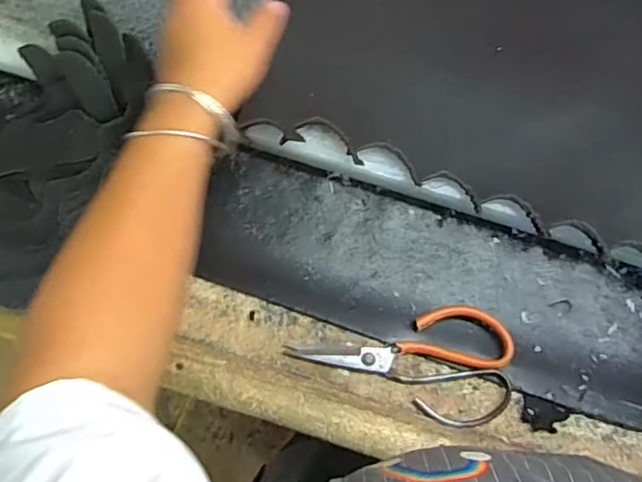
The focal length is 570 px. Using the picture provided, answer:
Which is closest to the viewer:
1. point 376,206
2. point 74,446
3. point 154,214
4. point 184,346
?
point 74,446

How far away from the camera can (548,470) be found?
1.032 feet

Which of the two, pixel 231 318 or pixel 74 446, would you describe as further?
pixel 231 318

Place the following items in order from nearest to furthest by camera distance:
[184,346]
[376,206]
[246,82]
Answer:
[246,82]
[184,346]
[376,206]

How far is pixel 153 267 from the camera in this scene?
0.364 metres

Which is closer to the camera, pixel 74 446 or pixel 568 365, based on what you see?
pixel 74 446

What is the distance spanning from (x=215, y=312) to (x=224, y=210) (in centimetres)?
10.0

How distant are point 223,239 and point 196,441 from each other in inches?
36.90

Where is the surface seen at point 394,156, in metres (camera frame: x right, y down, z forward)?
(0.067, -0.077, 0.521)

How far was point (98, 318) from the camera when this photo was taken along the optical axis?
1.115 ft

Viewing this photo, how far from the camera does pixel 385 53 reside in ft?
1.823

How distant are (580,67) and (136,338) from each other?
447 millimetres

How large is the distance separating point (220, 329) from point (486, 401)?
0.245 metres

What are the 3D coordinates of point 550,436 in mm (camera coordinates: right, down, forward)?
(197, 168, 489)

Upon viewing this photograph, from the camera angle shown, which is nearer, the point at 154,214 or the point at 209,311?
the point at 154,214

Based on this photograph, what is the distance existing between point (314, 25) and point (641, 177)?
33.3cm

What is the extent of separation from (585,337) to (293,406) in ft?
0.889

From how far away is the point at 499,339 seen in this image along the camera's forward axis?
0.505m

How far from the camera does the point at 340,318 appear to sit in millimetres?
517

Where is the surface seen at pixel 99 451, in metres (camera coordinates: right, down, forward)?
(-0.105, 0.099, 0.269)

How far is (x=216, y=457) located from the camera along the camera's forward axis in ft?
4.400

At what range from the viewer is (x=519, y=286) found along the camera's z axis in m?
0.530

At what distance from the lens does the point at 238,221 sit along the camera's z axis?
1.796 feet
